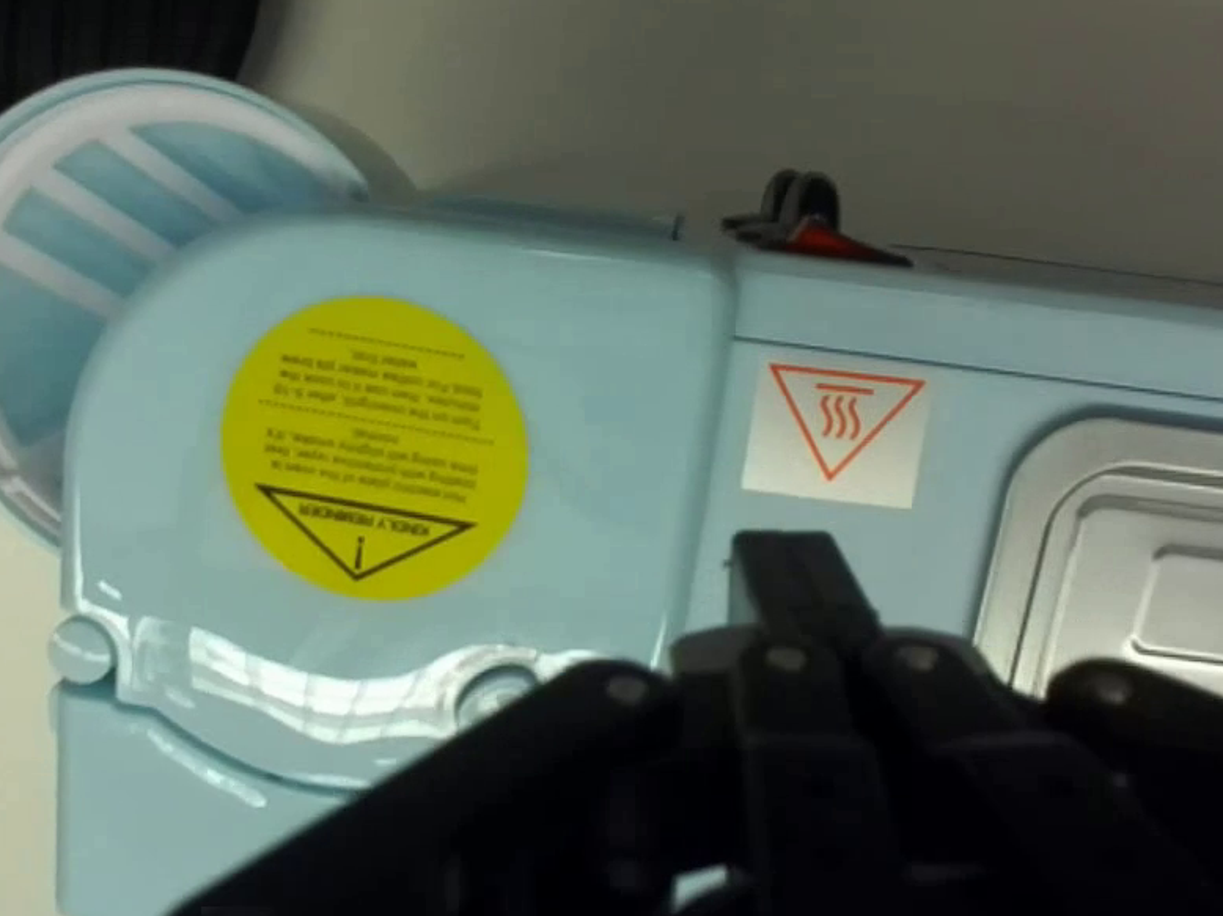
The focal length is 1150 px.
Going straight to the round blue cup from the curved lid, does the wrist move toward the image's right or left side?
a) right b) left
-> b
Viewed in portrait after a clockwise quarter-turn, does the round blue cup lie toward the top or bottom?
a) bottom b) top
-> b
